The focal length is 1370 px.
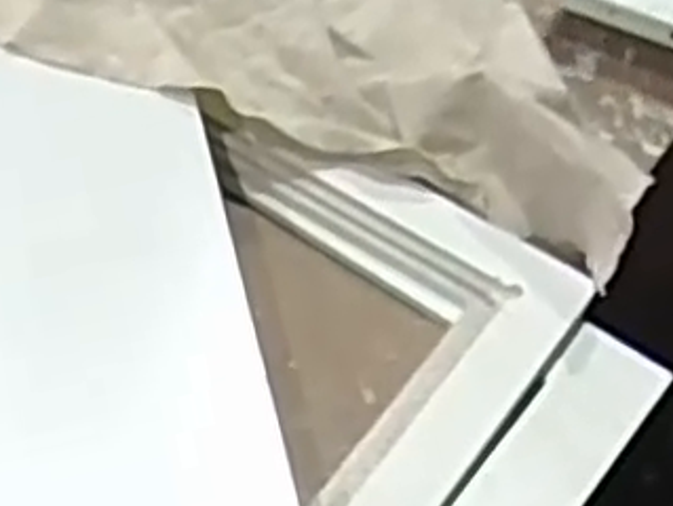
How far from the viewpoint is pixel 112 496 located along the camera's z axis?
1.592ft

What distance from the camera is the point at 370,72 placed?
25.28 inches

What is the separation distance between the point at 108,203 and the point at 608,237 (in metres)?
0.213

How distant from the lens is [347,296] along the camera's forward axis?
24.04 inches

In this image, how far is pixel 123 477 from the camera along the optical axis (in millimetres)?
490

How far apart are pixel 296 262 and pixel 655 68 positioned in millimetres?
232

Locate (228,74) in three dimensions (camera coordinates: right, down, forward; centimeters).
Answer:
(-5.0, -8.2, 64.0)

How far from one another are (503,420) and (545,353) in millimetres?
41

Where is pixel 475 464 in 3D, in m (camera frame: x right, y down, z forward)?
(0.055, 0.084, 0.542)

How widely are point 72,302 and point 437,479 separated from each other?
0.159 meters

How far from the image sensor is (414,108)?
0.629 meters

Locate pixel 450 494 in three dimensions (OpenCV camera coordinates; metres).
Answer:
(0.044, 0.093, 0.527)

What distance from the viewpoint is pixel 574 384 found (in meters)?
0.589

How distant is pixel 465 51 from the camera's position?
0.666 m

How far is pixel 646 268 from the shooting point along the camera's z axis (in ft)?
5.716

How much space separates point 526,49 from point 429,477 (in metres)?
0.236

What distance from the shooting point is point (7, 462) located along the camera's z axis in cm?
48.7
